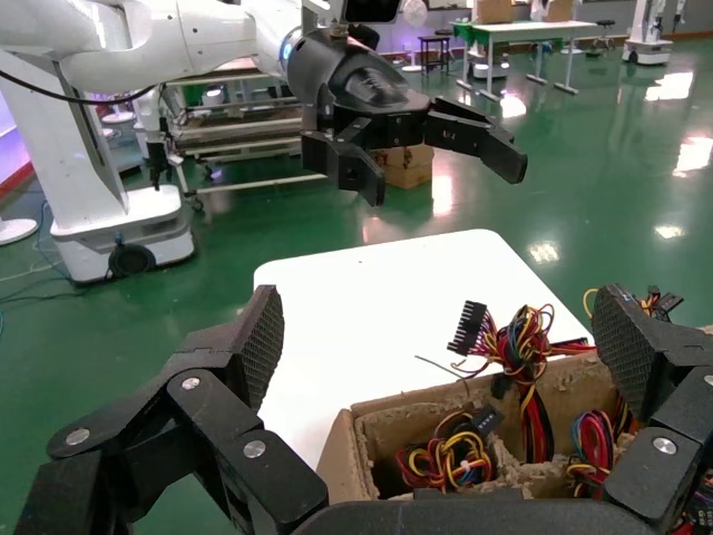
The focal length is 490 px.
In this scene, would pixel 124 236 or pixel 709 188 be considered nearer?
pixel 124 236

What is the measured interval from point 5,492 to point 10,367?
1.871 ft

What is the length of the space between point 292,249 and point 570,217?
1484 mm

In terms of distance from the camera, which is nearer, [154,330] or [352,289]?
[352,289]

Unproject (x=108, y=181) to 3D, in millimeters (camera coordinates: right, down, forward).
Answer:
(-973, -341, 2020)

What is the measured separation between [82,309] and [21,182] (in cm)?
190.1

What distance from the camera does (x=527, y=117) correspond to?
3.98 metres

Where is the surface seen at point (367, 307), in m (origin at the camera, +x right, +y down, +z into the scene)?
(0.023, 0.077, 0.953)

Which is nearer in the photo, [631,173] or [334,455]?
[334,455]

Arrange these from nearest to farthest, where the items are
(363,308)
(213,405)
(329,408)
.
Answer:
1. (213,405)
2. (329,408)
3. (363,308)

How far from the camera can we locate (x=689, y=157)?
304.3 centimetres

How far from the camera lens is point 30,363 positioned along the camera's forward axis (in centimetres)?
181.4

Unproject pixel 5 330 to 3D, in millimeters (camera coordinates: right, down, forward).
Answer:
(-1340, 243, 1986)

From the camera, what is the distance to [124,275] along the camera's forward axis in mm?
2228

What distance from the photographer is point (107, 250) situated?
213.8cm

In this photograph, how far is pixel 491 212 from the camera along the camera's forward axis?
2.66 meters

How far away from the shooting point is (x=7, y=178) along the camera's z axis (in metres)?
3.38

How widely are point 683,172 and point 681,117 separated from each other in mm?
1190

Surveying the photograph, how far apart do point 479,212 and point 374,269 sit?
1768 millimetres

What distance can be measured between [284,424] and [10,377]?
149.9 cm

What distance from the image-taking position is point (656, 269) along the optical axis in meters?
2.07

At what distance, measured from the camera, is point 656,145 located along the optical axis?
3260 mm

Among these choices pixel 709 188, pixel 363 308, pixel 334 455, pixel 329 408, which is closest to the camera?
pixel 334 455
